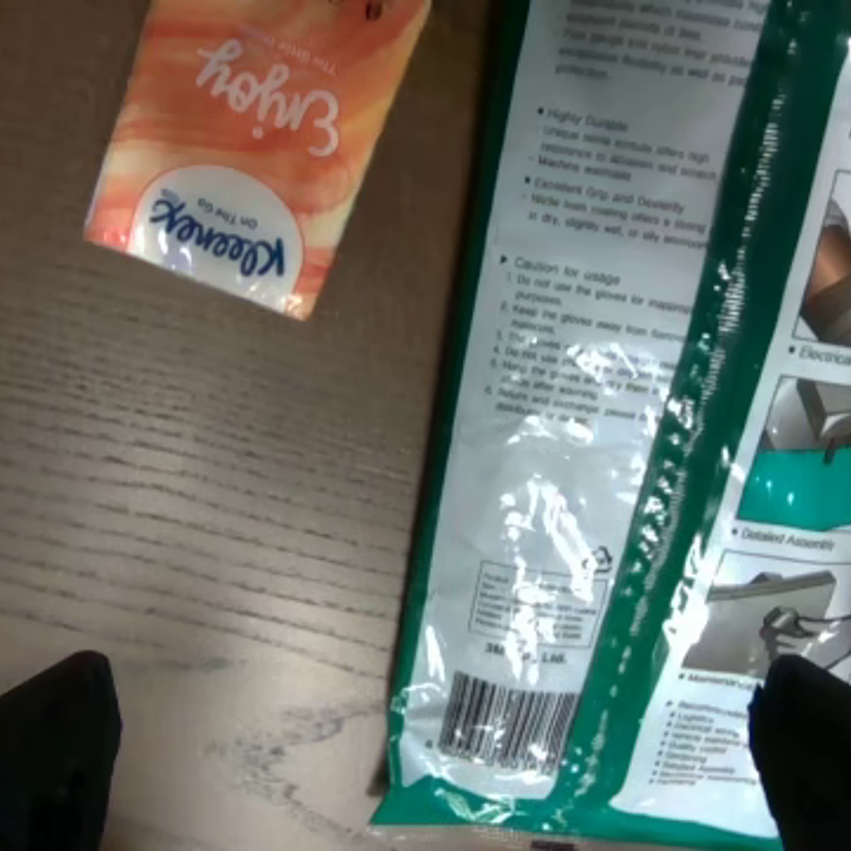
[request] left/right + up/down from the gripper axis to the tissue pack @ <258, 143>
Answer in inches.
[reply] 1.4in to the left / 2.2in up.
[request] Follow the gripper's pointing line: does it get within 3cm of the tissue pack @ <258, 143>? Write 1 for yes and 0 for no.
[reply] 0
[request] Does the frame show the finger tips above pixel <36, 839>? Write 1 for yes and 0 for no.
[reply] 1.
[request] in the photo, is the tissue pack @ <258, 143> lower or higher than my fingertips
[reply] Higher.
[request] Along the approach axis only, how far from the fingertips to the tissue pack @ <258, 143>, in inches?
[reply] Roughly 3.9in.
